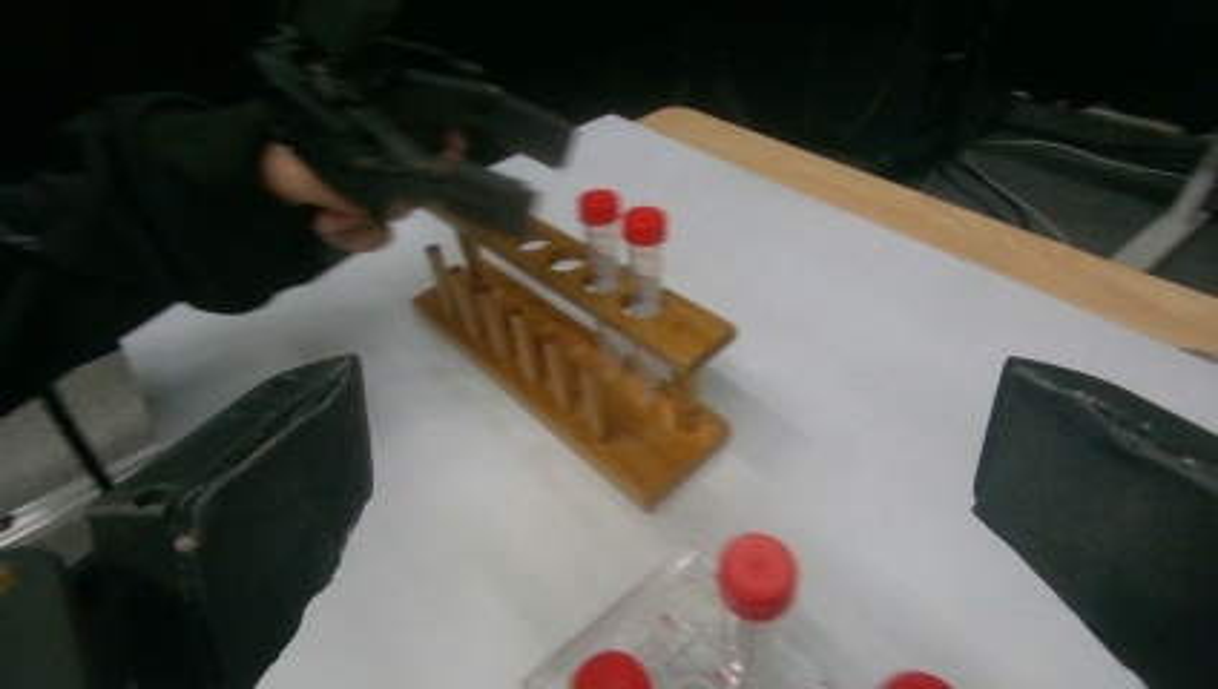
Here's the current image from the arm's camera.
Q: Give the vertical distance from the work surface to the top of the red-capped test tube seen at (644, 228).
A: 13.3 centimetres
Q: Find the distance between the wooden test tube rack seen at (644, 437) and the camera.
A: 34.2 centimetres
